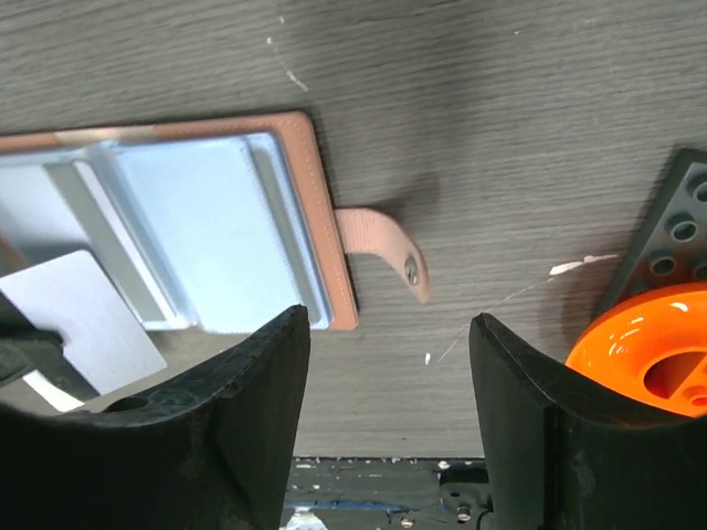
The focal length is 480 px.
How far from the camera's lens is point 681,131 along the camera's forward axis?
0.148 metres

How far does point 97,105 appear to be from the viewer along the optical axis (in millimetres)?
183

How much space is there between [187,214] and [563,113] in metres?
0.145

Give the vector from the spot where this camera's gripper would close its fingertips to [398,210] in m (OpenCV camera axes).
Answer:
(0.007, -0.039, 0.039)

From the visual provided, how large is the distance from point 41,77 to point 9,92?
0.016 meters

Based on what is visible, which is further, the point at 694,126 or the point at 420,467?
the point at 420,467

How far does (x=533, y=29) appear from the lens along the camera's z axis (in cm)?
13.8

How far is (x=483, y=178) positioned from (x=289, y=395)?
103 millimetres

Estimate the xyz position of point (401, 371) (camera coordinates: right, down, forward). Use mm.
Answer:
(26, 56, 251)

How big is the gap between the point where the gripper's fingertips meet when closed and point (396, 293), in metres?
0.068

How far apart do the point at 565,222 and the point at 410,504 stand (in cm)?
25.2

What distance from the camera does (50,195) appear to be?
20.2 centimetres

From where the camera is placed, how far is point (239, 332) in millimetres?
254

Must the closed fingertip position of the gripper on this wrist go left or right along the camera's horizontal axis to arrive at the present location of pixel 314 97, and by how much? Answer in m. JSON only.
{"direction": "left", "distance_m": 0.024}

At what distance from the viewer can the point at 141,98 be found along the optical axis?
0.179 meters

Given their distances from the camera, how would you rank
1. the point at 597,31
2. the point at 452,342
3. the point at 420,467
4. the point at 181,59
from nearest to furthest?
the point at 597,31 < the point at 181,59 < the point at 452,342 < the point at 420,467

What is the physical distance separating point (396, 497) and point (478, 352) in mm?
252

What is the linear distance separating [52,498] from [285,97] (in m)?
0.145

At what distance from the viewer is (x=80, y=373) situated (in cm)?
24.2

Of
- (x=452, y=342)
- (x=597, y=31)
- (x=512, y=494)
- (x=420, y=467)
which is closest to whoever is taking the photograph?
(x=512, y=494)

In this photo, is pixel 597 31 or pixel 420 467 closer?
pixel 597 31

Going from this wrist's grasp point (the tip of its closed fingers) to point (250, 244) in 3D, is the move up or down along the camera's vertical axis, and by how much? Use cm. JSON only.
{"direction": "up", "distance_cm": 2.6}

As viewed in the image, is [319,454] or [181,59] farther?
[319,454]

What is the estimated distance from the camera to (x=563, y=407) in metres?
0.071

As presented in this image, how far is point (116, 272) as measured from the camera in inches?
8.83

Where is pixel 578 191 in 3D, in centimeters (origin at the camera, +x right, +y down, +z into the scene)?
(8.3, -2.7, 16.8)

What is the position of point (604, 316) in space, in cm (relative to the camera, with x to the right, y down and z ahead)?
(9.5, 2.0, 17.2)
